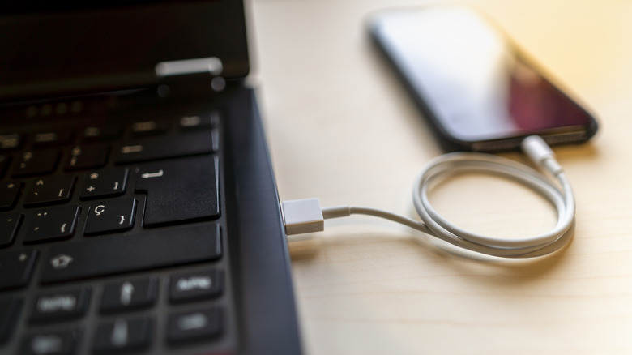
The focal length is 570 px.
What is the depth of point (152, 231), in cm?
17.4
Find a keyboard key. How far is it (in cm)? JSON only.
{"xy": [133, 252], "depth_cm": 16.7}
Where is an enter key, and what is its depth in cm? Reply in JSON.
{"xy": [179, 190], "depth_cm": 18.7}
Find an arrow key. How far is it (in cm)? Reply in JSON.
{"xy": [130, 295], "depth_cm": 15.5}
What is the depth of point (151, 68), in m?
0.24
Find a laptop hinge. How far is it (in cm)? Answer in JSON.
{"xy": [190, 76], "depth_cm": 24.2}
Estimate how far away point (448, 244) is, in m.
0.19
